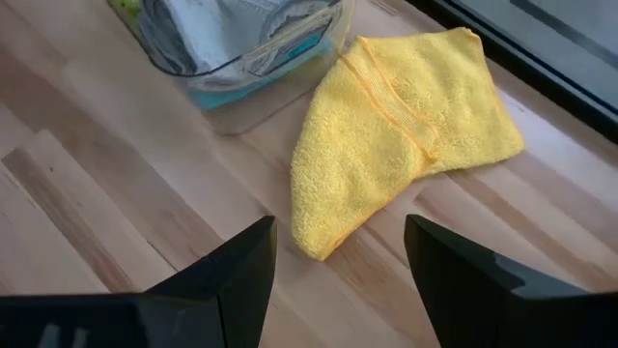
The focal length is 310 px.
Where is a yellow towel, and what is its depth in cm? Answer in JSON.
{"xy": [408, 120], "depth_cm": 29.0}
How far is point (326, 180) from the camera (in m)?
0.259
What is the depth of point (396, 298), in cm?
25.1
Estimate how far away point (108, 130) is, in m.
0.287
